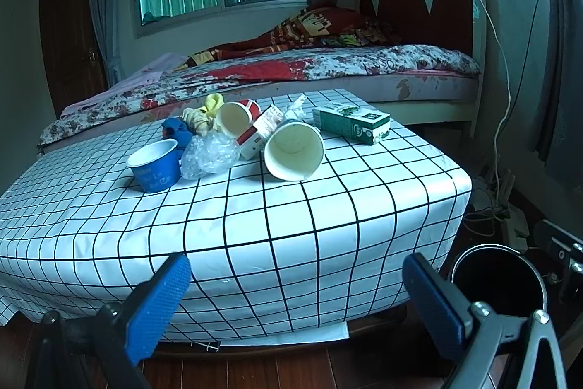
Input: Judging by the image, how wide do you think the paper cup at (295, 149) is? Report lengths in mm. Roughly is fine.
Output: 70mm
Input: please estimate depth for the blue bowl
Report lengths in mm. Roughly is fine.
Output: 302mm
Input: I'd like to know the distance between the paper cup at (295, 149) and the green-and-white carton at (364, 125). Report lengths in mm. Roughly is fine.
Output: 124mm
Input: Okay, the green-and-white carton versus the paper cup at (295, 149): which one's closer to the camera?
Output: the paper cup
